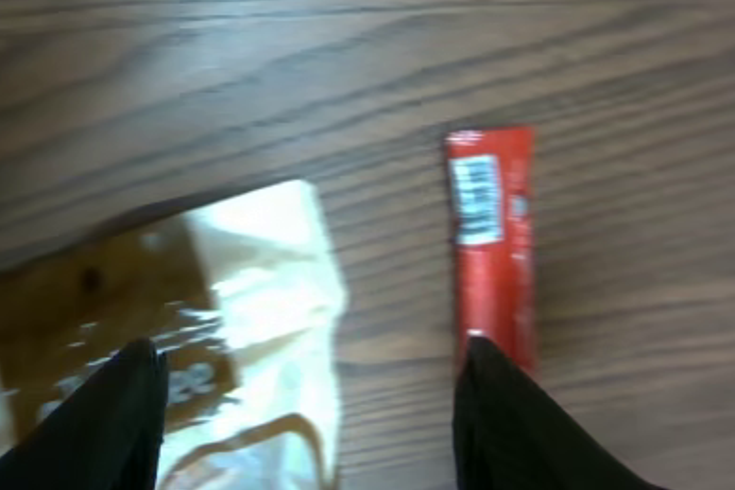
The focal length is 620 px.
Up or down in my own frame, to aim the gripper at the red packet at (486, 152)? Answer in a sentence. You'd move down.
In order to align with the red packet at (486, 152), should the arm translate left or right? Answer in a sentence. I'm going with right.
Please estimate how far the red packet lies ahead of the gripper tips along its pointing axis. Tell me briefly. 13.5 centimetres along the approach axis.
